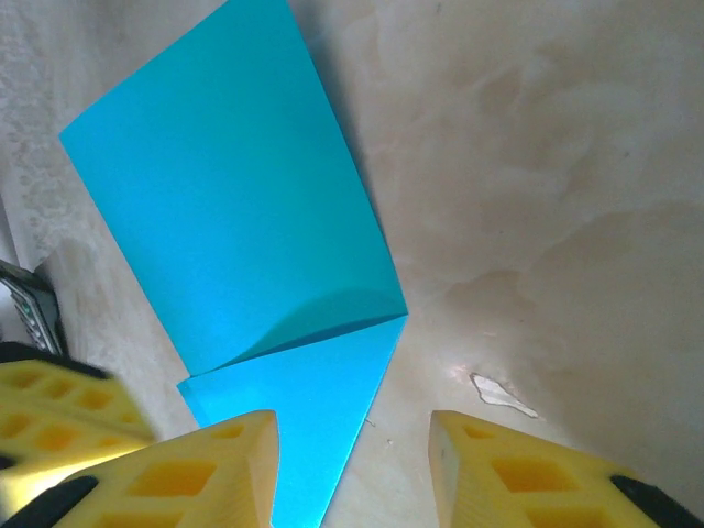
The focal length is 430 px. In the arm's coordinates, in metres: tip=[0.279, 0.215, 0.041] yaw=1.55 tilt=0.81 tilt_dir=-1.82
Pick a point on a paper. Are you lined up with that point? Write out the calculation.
Paper: at (237, 209)
Where the gripper would land, going straight down: (439, 378)
Offset right in the image ≈ -0.066 m
Offset up in the image ≈ 0.040 m
Image right, in the arm's axes = (cos(yaw), sin(yaw)) = (cos(1.55), sin(1.55)) = (0.021, 1.000)
Image up, in the arm's axes = (-sin(yaw), cos(yaw)) = (-1.000, 0.021)
Move = offset right × image right + offset up × image up = -0.066 × (0.021, 1.000) + 0.040 × (-1.000, 0.021) = (-0.041, -0.065) m
Goal = tip + move = (0.279, 0.215) + (-0.041, -0.065) = (0.238, 0.150) m
Distance to move = √((-0.041)² + (-0.065)²) = 0.077 m
Lined up (within 0.02 m)? 0.077 ≥ 0.02, so no
